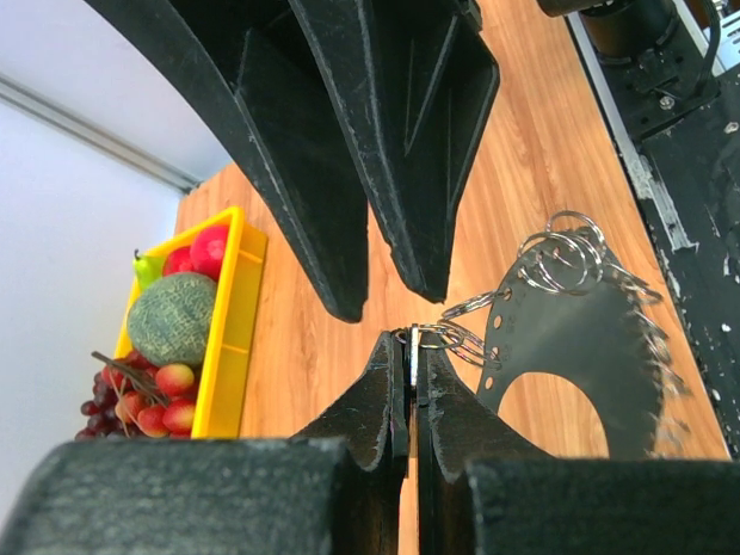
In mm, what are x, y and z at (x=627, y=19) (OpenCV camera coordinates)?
(204, -205, 392)

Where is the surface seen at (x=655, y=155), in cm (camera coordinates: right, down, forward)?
(22.5, -9.6, 38.6)

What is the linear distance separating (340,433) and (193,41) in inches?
4.31

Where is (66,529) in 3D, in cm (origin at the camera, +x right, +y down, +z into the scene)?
(-1.8, 1.5, 3.3)

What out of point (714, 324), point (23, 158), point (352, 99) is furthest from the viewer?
point (23, 158)

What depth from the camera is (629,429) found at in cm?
32.5

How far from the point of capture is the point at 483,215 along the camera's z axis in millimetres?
482

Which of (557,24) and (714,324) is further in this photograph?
(557,24)

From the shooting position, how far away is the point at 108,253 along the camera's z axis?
0.848 meters

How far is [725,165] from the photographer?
0.345 metres

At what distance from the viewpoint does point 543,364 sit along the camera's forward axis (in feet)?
1.253

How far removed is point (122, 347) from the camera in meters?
0.765

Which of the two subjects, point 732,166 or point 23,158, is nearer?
point 732,166

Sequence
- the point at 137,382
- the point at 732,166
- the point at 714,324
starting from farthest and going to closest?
the point at 137,382 → the point at 732,166 → the point at 714,324

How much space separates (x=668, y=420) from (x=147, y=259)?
2.303ft

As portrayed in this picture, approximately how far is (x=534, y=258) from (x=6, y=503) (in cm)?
66.3

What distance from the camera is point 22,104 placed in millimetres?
825

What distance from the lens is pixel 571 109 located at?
0.458 m

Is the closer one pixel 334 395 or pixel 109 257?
pixel 334 395

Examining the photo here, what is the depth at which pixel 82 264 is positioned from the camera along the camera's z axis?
0.813m

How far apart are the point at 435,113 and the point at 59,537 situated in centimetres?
14.3

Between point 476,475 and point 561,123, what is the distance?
0.481 meters

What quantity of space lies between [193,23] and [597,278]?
1.083 feet
